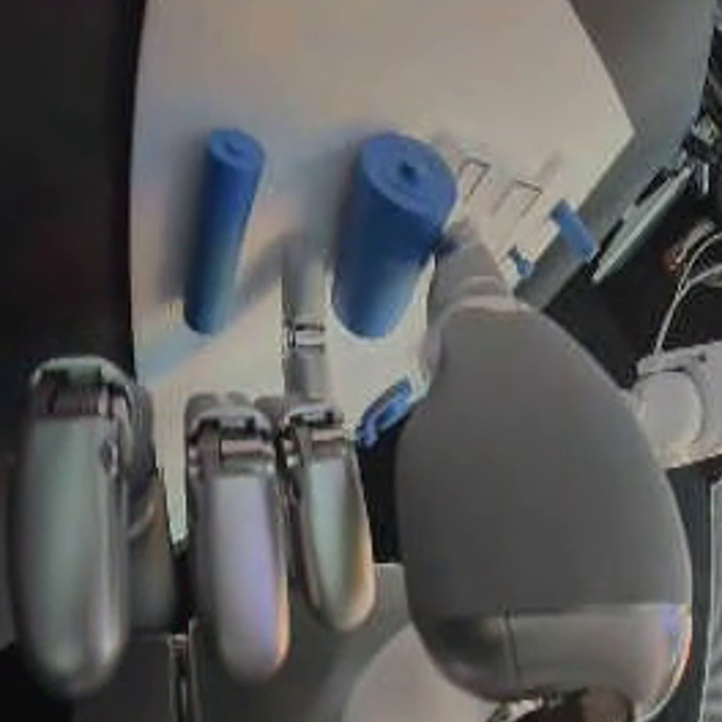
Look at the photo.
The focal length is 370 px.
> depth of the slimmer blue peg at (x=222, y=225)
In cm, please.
About 8.0 cm.
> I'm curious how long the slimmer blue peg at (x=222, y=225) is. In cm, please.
Best guess, 4.8 cm.
